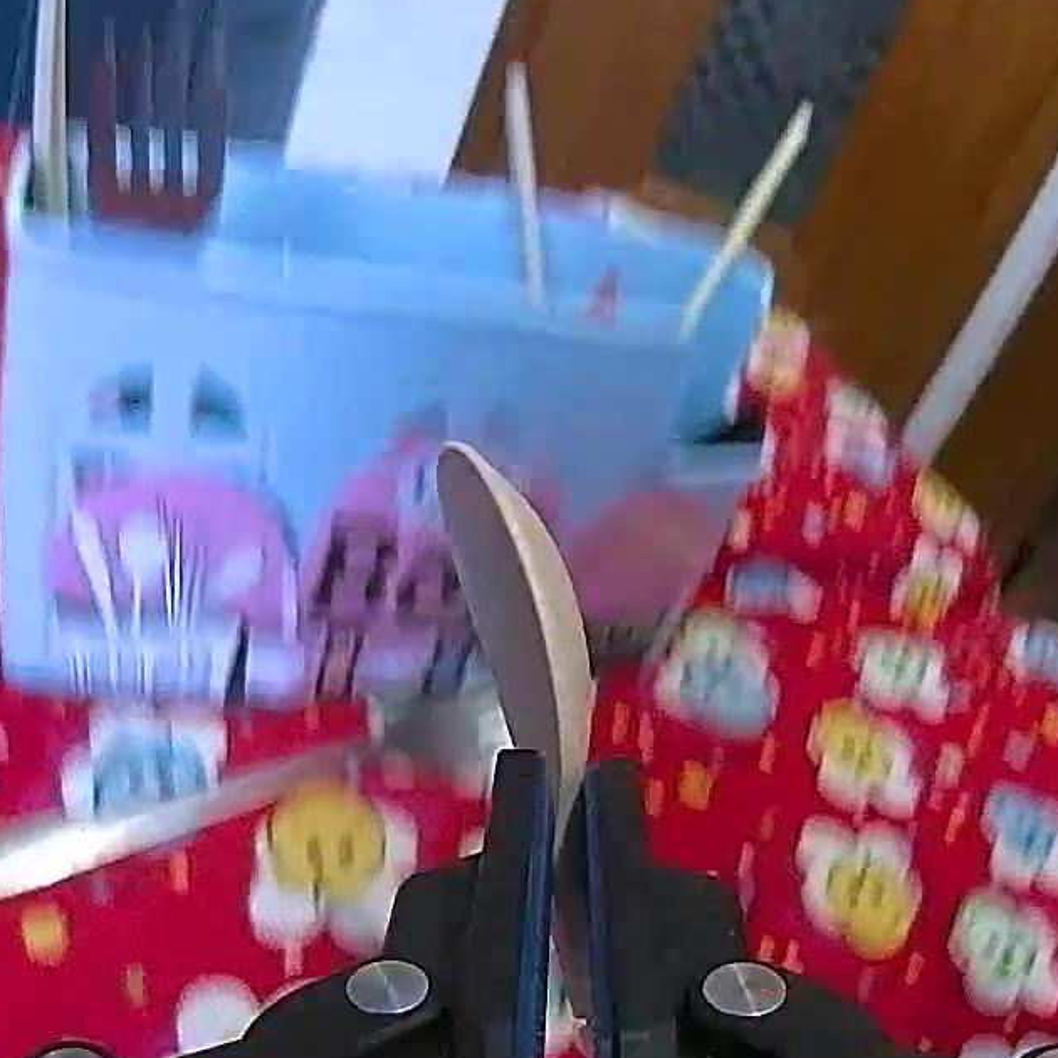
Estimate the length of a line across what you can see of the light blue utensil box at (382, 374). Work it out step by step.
True size: about 12.7 cm
Edges: (365, 693), (393, 175)
Size in the image = sqrt((393 - 365)^2 + (693 - 175)^2) = 519 px
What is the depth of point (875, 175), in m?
1.506
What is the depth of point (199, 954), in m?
0.180
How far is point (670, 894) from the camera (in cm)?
9.2
